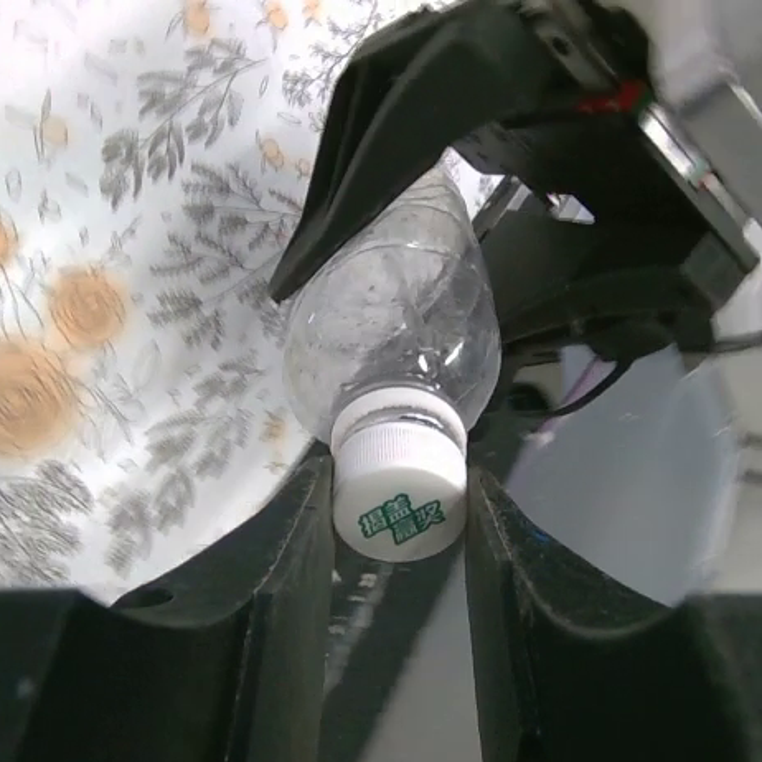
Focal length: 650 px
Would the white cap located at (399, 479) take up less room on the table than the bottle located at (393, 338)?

yes

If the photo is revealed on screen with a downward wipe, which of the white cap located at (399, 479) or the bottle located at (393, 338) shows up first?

the bottle

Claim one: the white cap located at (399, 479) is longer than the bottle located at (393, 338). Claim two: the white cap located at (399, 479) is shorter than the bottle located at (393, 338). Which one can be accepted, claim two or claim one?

claim two

